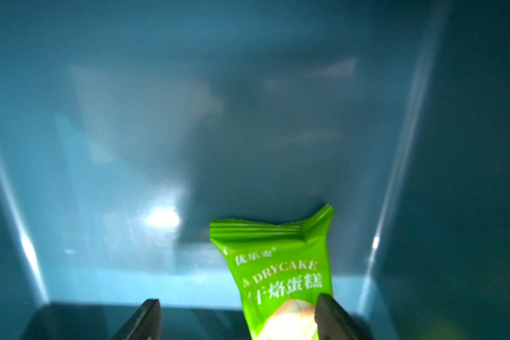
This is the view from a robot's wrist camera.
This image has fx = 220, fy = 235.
what depth is the green packet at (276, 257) at Answer: 4 inches.
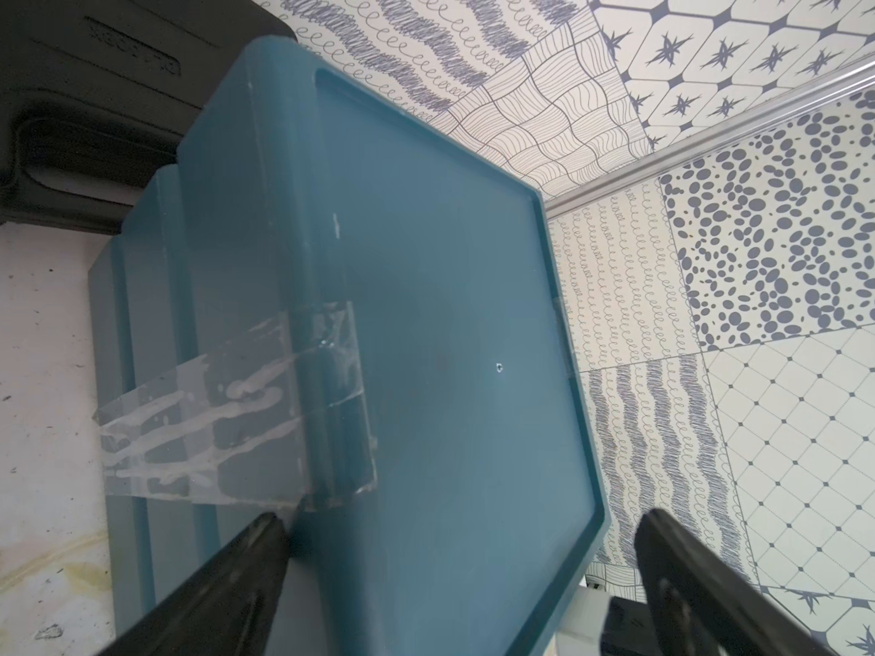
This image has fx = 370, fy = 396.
what depth is the black case at (78, 88) at Answer: 8 inches.
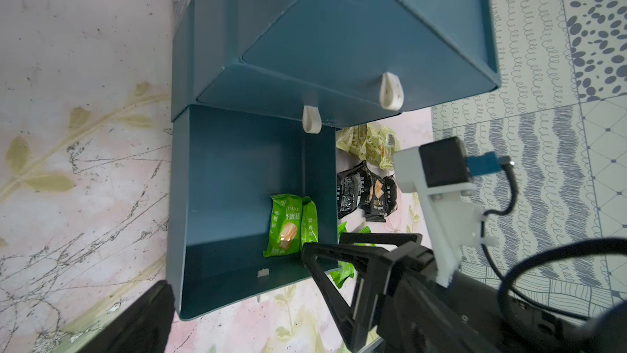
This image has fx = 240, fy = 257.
what depth is the bottom drawer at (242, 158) at Answer: 11 inches.
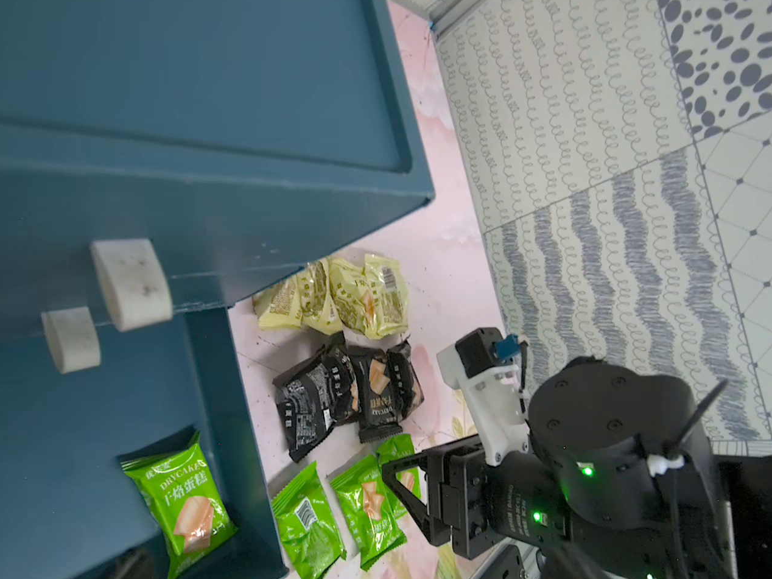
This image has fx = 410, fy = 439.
what depth is the green cookie packet at (307, 528) at Answer: 13 inches.
